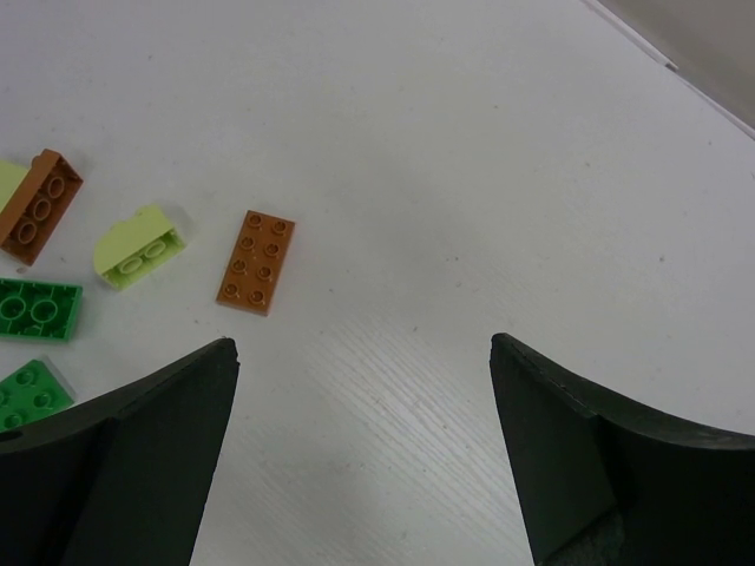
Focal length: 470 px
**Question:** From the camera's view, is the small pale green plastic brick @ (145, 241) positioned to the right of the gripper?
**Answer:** no

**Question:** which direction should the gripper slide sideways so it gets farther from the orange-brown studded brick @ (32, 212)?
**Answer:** right

